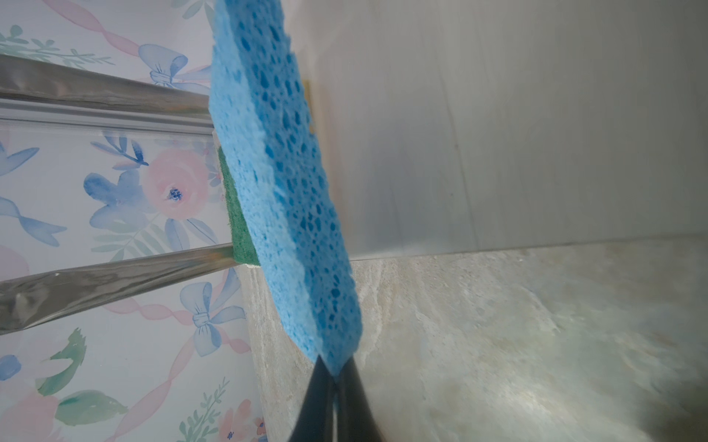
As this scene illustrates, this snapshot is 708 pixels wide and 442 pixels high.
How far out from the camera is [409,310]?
0.679 ft

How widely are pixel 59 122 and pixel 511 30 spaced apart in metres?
0.638

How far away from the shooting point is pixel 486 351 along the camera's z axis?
0.164m

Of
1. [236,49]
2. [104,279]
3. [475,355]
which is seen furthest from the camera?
[104,279]

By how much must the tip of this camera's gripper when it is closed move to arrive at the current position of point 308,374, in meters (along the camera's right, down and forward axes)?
(-0.037, 0.152, 0.256)

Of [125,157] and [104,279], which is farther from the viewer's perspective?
[125,157]

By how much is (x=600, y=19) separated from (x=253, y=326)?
0.547 metres

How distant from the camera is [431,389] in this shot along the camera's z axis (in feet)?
0.656

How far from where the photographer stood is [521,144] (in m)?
0.085

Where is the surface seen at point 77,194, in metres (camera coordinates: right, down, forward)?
(-0.454, -0.045, 0.437)

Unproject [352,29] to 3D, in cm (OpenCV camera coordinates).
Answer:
(0.9, -9.7, 13.3)

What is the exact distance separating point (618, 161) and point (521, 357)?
5.01 inches

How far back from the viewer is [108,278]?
0.211 metres

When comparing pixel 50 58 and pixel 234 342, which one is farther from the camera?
pixel 234 342

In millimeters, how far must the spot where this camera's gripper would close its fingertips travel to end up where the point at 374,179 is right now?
85

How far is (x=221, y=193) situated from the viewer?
588 mm

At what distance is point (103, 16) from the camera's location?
0.302 m

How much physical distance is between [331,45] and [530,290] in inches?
6.96

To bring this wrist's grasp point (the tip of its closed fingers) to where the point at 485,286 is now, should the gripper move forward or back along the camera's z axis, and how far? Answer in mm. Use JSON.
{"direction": "forward", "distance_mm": 66}

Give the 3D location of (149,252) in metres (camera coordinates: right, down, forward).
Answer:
(-0.364, 0.057, 0.487)

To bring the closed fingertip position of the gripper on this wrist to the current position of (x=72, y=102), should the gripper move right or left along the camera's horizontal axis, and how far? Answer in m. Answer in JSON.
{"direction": "left", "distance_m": 0.224}

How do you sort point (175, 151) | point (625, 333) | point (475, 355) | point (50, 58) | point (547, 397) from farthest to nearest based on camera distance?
1. point (175, 151)
2. point (50, 58)
3. point (475, 355)
4. point (547, 397)
5. point (625, 333)

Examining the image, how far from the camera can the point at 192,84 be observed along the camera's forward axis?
0.445 m

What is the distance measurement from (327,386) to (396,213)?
8.0 centimetres

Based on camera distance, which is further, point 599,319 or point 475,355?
point 475,355

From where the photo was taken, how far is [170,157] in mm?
534
